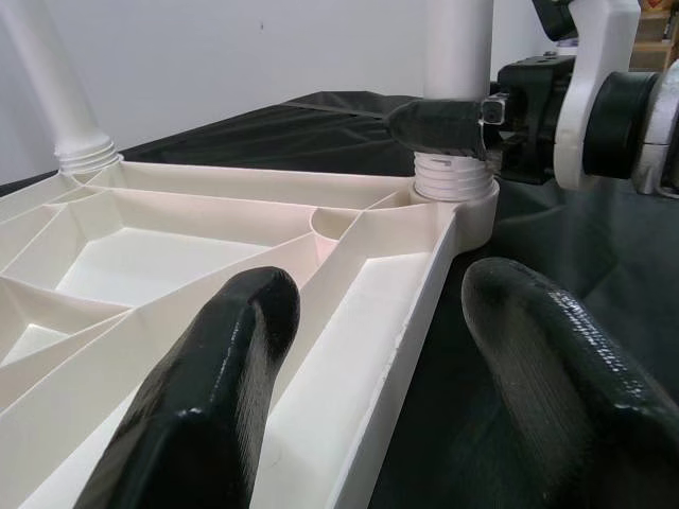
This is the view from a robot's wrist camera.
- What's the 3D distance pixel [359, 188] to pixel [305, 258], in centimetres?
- about 7.3 cm
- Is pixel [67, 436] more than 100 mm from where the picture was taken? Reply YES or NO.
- YES
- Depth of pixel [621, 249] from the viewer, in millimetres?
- about 296 mm
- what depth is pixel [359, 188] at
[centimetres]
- about 30.9 cm
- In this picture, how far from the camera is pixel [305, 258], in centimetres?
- about 26.7 cm
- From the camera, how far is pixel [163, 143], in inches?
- about 25.2 in
